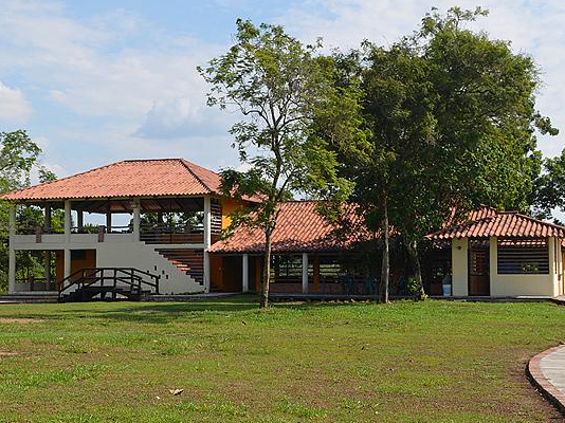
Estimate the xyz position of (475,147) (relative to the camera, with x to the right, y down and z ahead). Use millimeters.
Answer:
(6373, -2112, 28914)

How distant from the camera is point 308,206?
41.9 m

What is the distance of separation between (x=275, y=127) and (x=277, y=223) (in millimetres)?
15301

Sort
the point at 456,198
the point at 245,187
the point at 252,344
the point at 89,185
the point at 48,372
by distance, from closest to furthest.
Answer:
the point at 48,372 → the point at 252,344 → the point at 245,187 → the point at 456,198 → the point at 89,185

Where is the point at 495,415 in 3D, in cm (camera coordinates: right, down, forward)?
(214, 205, 878)

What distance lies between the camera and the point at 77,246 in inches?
1565

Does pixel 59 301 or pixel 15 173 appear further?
pixel 15 173

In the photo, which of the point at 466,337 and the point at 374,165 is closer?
the point at 466,337

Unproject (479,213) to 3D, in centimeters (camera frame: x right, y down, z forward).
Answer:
(787, 6, 3492)

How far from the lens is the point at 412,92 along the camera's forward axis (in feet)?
90.4

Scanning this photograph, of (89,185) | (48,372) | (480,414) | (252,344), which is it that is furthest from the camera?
(89,185)

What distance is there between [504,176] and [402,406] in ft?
79.3

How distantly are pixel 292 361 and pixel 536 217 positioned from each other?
36.5m

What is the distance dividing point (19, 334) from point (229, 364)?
260 inches

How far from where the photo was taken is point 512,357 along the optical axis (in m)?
13.6

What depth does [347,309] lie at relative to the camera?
26.0 m

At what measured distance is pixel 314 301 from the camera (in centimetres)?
3207

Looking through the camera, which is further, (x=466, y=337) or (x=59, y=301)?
(x=59, y=301)

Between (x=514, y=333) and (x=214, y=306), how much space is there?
13.0 metres

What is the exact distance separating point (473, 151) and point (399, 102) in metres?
3.92

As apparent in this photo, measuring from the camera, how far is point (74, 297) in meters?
35.8

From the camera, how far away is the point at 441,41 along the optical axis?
92.6 feet

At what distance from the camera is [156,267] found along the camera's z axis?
126ft
